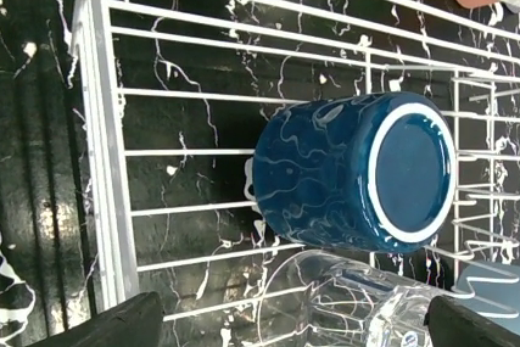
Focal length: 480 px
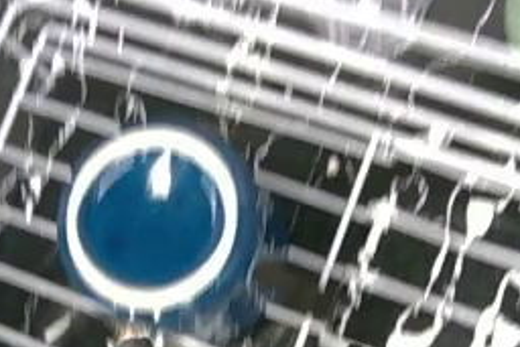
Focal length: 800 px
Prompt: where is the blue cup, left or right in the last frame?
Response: Left

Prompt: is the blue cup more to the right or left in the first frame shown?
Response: Right

